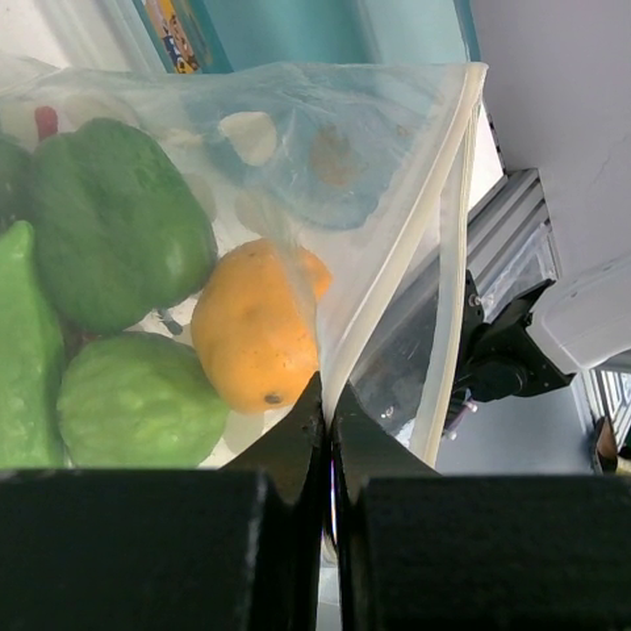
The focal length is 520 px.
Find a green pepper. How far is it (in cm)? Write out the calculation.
Position in the image: (125, 237)
Edge pixels: (69, 134), (152, 307)
Apparent size = √((152 − 69)² + (307 − 134)²) = 192 px
Physical size ≈ 9.3 cm
Distance = focal length × physical size / apparent size = 520 × 9.3 / 192 = 25.2 cm
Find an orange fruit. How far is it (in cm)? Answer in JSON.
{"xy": [278, 351], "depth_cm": 15.3}
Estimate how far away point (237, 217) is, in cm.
24.2
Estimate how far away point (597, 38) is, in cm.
52.6
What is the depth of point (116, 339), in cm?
22.2
